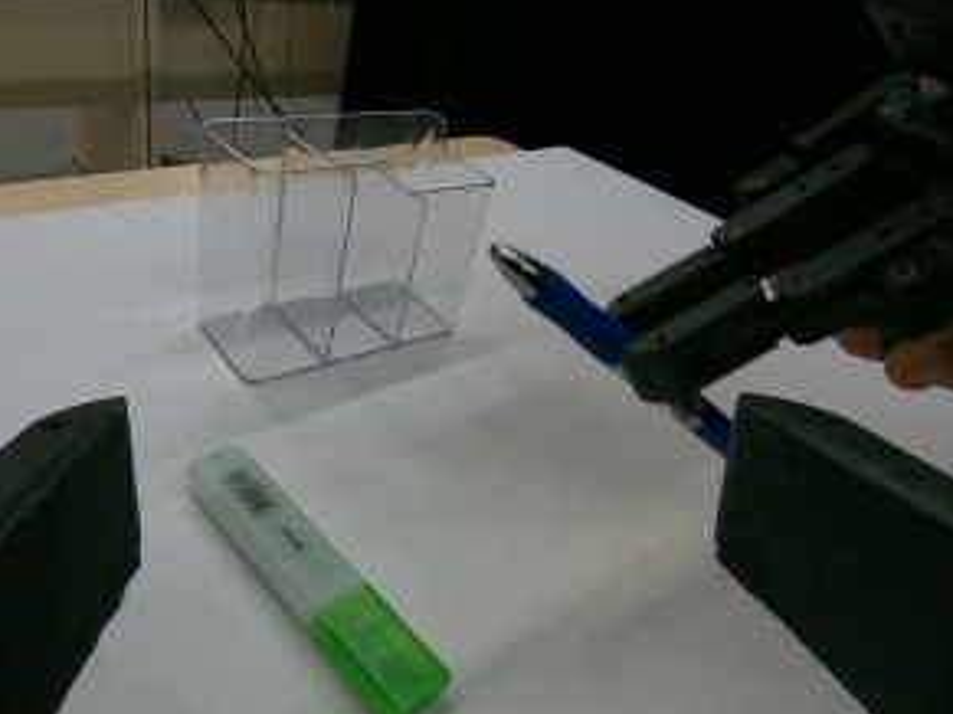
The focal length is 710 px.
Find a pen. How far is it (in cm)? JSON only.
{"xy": [600, 335], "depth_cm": 19.5}
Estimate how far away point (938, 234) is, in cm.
17.2
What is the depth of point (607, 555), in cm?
27.5
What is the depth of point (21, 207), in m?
0.476
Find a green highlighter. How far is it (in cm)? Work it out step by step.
Position in the image: (394, 673)
Edges: (285, 605), (342, 555)
Size in pixels = √((342 − 285)² + (605 − 555)²) = 76 px
True size ≈ 2.4 cm
Distance = focal length × true size / size in pixels = 710 × 2.4 / 76 = 22.4 cm
